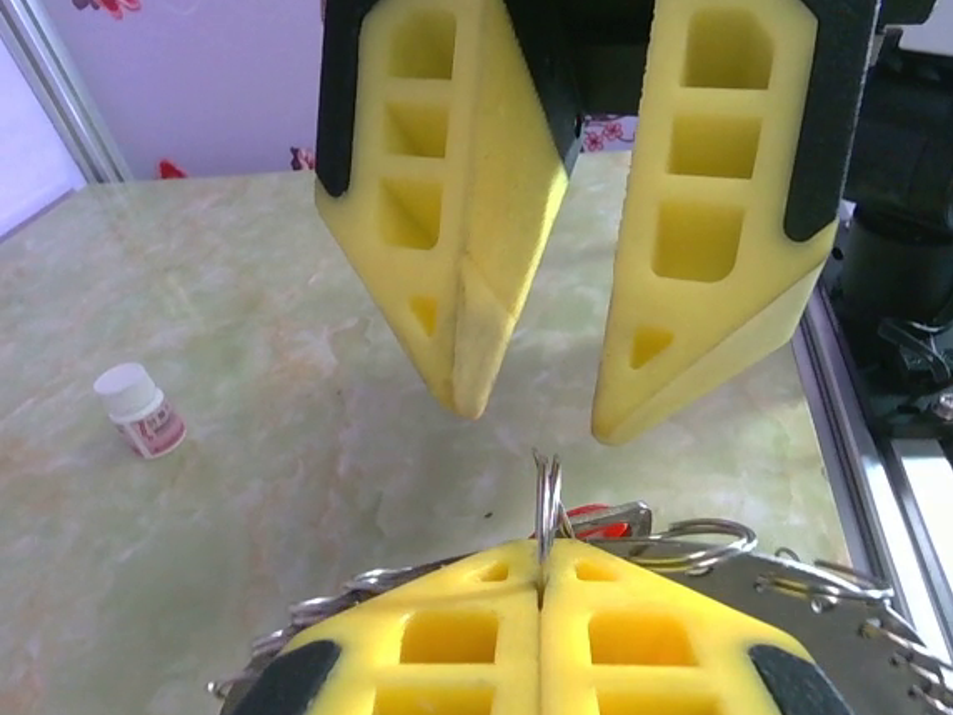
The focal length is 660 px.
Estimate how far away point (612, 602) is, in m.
0.072
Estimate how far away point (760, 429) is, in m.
0.335
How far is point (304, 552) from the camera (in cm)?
31.0
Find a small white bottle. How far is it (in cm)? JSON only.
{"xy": [142, 414], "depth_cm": 35.4}
